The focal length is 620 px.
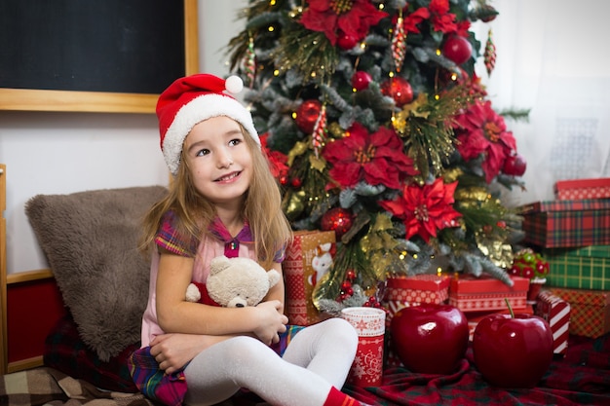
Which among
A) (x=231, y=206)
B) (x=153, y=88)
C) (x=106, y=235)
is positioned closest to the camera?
(x=231, y=206)

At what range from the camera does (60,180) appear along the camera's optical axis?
197cm

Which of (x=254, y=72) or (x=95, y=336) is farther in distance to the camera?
(x=254, y=72)

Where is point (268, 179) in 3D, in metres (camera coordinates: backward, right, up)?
(-1.47, -0.09, 0.06)

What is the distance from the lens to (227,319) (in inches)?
51.5

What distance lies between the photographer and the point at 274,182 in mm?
1498

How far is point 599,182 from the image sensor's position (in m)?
2.03

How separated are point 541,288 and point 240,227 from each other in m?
1.15

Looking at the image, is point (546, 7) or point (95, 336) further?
point (546, 7)

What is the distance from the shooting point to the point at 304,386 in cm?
115

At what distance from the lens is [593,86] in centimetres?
209

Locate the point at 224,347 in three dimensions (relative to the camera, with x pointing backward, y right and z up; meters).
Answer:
(-1.24, -0.16, -0.29)

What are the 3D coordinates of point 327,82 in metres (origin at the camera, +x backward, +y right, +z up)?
(-1.79, 0.07, 0.35)

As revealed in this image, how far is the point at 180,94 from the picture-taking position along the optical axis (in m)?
1.42

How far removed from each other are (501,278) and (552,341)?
11.5 inches

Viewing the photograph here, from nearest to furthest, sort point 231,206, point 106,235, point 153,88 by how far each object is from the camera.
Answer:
point 231,206, point 106,235, point 153,88

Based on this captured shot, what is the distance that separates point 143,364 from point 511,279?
3.53 feet

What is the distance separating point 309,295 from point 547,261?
903 millimetres

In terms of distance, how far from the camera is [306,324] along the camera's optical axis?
1.67 m

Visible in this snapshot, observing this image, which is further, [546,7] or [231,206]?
[546,7]

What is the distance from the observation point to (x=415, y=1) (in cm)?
183

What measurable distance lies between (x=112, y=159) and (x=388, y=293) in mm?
1032

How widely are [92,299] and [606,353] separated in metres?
1.43
